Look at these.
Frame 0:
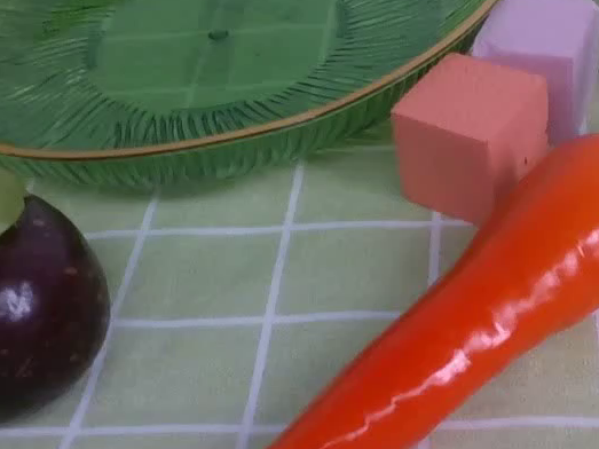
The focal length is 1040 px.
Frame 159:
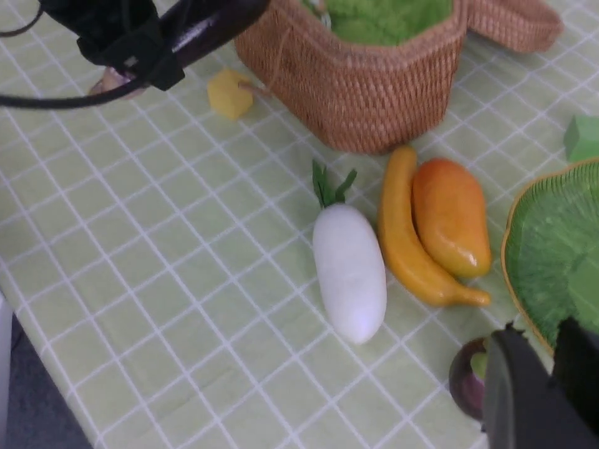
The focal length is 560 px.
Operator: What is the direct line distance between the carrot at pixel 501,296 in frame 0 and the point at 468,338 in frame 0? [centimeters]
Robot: 1.4
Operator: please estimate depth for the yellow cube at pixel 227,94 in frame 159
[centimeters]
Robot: 62.5
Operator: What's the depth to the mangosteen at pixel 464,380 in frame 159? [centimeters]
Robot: 42.6
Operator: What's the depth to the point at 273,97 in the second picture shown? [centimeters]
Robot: 67.0
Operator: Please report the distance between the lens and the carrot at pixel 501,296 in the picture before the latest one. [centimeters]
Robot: 25.6
